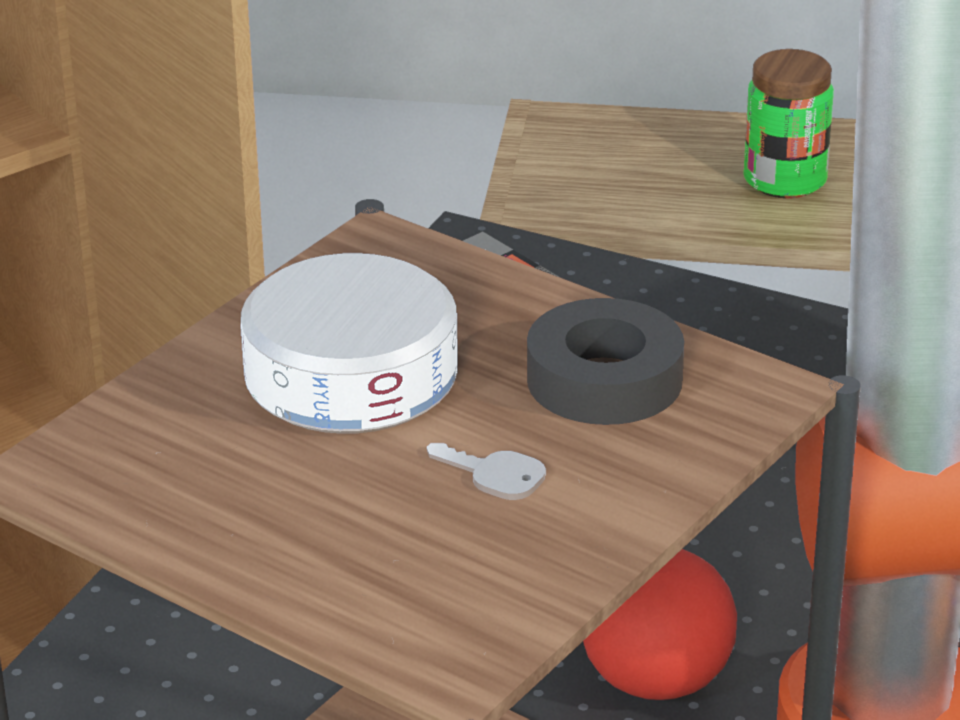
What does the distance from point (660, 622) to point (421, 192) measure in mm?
2266

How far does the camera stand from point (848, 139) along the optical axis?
2.159 meters

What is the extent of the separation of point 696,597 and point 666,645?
27 mm

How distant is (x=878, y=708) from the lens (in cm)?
122.3

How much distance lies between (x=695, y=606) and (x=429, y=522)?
0.306m

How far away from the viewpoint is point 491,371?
107.0cm

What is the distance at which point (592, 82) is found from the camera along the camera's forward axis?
3646mm

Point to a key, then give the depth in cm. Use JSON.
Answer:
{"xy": [496, 471], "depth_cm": 100.8}

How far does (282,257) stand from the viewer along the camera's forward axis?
335.8 centimetres

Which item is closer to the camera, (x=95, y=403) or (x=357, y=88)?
(x=95, y=403)

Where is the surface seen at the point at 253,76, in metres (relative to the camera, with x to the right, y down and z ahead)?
(-0.316, -0.396, 3.711)

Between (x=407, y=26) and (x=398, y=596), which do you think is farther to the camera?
(x=407, y=26)

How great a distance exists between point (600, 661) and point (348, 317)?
0.307 meters

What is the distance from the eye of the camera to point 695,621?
1260mm

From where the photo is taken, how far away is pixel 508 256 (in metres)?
1.310

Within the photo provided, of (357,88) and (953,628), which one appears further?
(357,88)

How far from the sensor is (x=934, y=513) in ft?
3.778

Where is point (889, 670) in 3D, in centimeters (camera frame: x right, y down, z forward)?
(18.6, 14.1, 121.0)
